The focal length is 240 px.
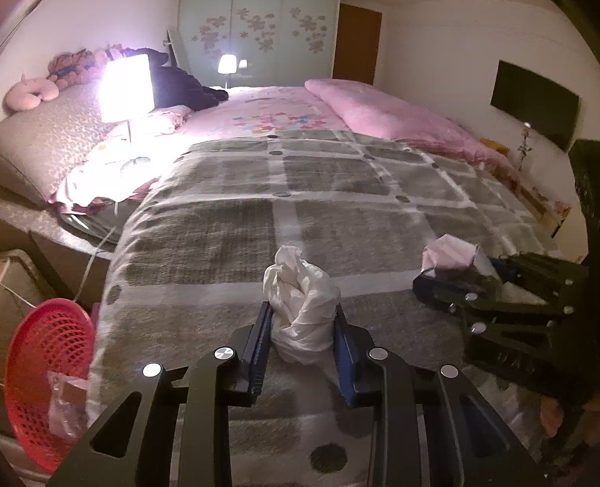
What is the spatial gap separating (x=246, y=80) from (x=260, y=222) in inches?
137.56

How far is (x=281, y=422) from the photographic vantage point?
8.7cm

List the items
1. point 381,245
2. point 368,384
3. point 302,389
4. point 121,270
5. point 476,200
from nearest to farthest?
point 368,384, point 302,389, point 121,270, point 381,245, point 476,200

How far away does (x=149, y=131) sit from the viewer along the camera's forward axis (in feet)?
2.531

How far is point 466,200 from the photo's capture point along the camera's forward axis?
0.258 metres

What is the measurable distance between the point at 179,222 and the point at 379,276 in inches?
6.17

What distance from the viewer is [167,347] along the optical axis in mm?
104

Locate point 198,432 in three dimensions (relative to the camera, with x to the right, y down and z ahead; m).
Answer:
(-0.025, 0.046, 0.040)

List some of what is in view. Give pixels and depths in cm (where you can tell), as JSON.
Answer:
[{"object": "lit lamp", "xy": [127, 88], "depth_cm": 39.9}, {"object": "wrapper", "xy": [449, 254], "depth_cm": 13.9}, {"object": "crumpled white tissue", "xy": [299, 288], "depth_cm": 11.6}, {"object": "red mesh basket", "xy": [48, 366]}, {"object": "pink quilt", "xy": [395, 115], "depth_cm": 74.7}, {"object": "grey checked blanket", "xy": [229, 234], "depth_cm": 17.0}]

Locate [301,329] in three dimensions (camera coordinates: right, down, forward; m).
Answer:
(0.001, 0.038, 0.102)

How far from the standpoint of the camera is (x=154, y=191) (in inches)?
8.28

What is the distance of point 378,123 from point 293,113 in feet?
1.622

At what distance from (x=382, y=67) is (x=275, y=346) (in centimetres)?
445.5

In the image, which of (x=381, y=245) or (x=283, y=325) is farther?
(x=381, y=245)

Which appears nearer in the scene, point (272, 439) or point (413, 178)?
point (272, 439)

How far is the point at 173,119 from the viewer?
83.3 centimetres

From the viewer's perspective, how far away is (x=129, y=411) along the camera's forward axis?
0.042m

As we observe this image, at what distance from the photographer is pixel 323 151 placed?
30.1 cm
